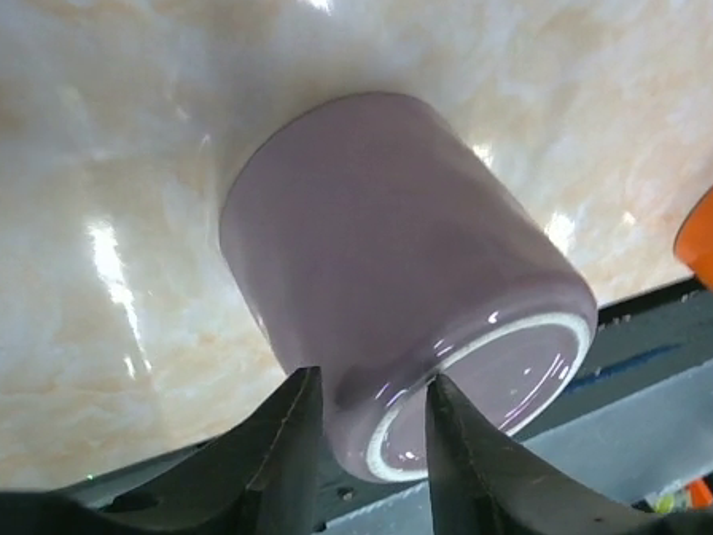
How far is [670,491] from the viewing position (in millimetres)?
921

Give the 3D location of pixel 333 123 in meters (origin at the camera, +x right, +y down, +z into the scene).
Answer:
(-0.006, -0.040, 0.179)

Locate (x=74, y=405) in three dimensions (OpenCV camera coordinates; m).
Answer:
(-0.102, 0.050, 0.223)

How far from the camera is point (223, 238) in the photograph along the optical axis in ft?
0.644

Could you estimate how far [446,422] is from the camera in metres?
0.108

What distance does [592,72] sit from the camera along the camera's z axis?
0.749 feet

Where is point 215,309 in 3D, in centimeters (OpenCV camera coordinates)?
(-5.0, 1.5, 22.3)

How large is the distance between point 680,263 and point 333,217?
11.97 inches

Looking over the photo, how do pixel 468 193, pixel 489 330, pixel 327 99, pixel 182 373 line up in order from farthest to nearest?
pixel 182 373 → pixel 327 99 → pixel 468 193 → pixel 489 330

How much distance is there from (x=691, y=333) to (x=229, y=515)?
1.590ft

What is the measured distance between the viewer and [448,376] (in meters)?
0.145

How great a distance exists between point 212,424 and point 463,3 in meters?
0.194

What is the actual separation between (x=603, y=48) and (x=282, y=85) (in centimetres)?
12.1

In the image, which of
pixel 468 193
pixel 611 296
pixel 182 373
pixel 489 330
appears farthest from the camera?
pixel 611 296

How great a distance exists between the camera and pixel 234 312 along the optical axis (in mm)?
228

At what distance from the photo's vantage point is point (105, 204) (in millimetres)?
175

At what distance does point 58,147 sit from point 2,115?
0.047 feet

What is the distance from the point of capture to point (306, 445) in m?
0.109

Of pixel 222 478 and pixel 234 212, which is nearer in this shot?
pixel 222 478

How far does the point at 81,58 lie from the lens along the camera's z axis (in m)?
0.147

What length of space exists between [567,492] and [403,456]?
9.0 centimetres

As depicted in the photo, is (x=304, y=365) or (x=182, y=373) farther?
(x=182, y=373)

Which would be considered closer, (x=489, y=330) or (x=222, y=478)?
(x=222, y=478)
